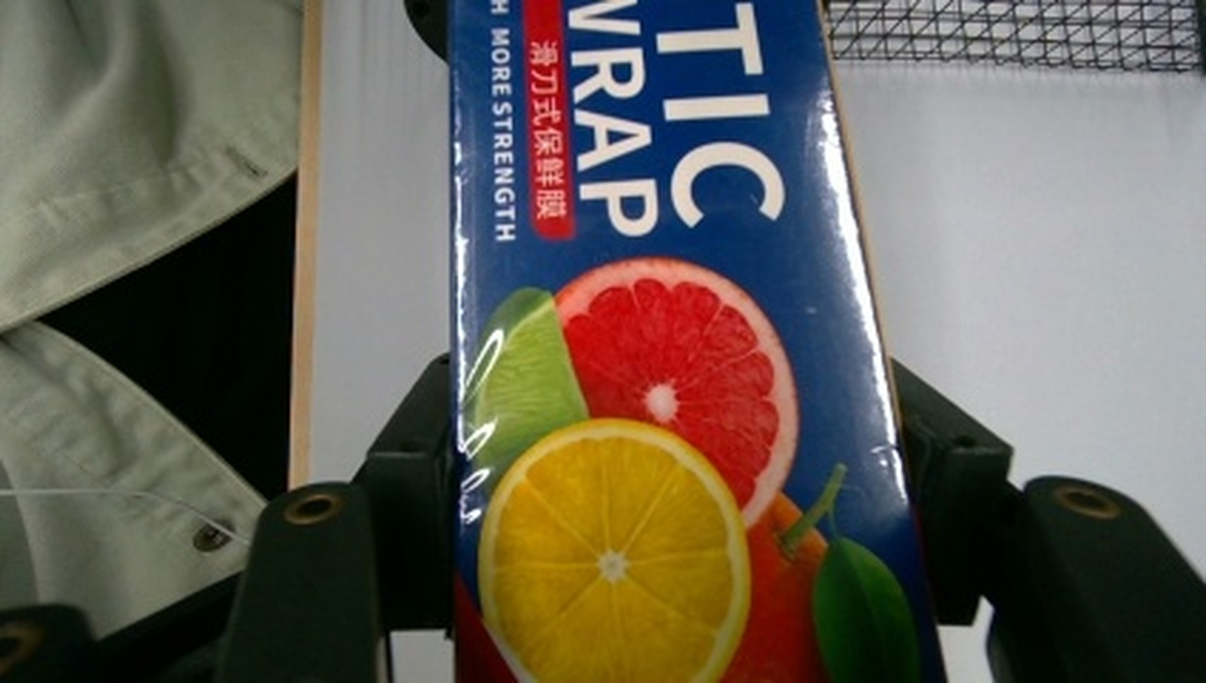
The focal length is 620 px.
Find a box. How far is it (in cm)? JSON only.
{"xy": [689, 547], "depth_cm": 7.1}
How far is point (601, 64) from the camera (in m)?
0.09
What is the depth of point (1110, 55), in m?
0.30
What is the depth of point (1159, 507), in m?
0.27
